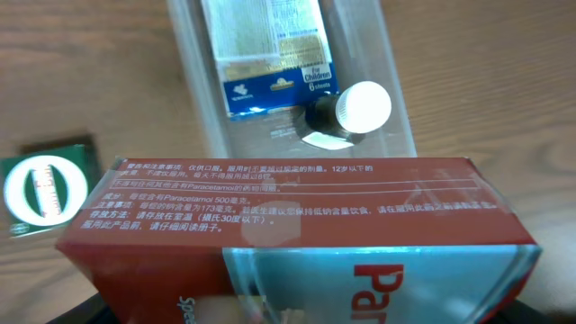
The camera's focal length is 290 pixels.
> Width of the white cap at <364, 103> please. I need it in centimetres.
around 3.4 centimetres
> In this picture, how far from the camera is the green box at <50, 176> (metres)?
around 0.229 metres
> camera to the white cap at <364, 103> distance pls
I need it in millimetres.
around 177 millimetres
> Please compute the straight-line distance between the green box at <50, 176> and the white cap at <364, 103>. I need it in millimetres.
around 245 millimetres
